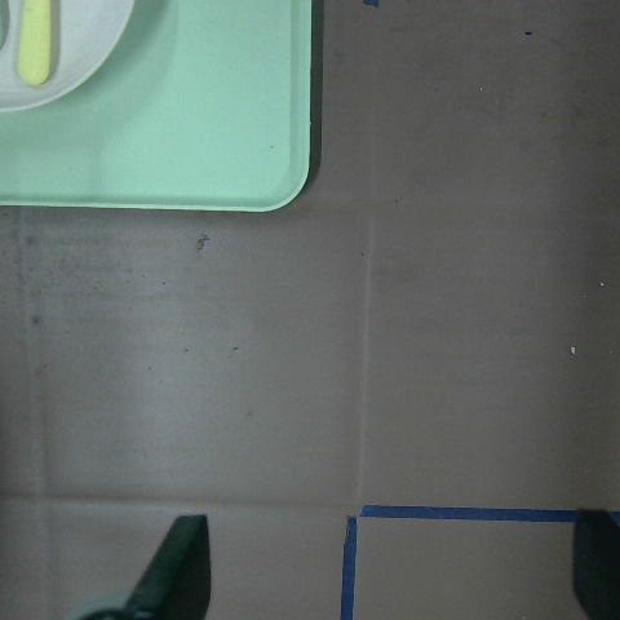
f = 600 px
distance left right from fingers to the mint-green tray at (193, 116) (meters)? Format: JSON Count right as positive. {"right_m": -0.119}
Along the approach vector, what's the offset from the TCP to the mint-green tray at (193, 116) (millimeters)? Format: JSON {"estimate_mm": 272}
